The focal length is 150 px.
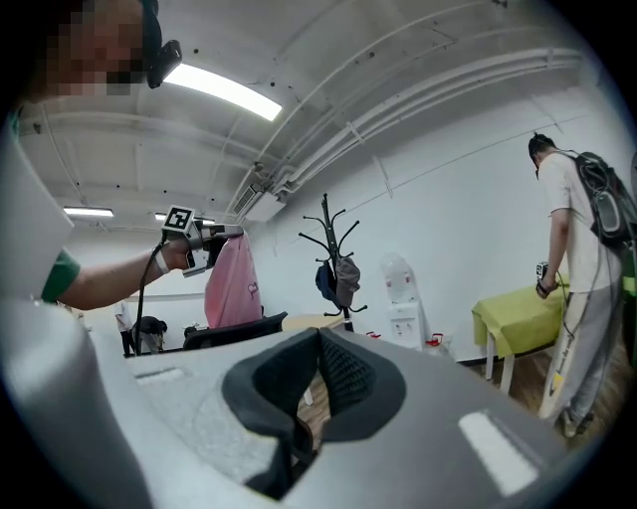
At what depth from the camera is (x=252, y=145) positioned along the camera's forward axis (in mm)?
2067

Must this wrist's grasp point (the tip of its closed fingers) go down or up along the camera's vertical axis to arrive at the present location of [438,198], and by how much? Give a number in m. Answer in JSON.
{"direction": "up", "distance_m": 0.648}

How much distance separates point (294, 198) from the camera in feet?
9.748

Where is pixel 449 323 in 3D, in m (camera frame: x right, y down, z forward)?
(1.351, 0.736, 1.192)

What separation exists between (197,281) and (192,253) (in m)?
4.336

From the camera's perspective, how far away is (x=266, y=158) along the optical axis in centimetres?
231.2

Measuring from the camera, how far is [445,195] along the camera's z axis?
1259 mm

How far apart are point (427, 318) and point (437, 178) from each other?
1.550 meters

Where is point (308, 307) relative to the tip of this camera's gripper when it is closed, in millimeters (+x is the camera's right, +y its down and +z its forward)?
(-209, 917, 2470)

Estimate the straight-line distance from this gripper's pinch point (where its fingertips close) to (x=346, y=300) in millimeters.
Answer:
753

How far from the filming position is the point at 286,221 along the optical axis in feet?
10.254

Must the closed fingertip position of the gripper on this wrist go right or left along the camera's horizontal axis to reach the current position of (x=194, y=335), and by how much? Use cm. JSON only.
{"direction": "left", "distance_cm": 26.2}

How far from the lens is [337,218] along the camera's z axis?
2219 millimetres

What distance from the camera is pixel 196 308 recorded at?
3.132 metres

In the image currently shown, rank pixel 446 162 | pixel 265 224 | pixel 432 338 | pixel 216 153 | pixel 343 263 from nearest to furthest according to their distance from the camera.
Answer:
pixel 343 263
pixel 432 338
pixel 446 162
pixel 216 153
pixel 265 224

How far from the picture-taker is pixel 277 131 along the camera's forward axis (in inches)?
57.24

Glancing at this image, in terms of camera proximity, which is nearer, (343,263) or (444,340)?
(343,263)

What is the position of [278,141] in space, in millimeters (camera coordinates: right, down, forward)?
(-704, -1880, 2123)

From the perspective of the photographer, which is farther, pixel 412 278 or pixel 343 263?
pixel 412 278

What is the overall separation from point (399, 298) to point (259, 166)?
2346 millimetres

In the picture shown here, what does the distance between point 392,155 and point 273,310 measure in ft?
12.409

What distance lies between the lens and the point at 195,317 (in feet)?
9.984

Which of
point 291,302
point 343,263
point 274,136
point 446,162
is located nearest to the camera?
point 343,263

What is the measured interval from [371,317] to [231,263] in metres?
1.881

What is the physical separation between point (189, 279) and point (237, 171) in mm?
3025

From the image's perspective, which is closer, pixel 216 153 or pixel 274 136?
pixel 274 136

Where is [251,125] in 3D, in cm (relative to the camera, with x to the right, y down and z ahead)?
(-104.0, -193.5, 173.6)
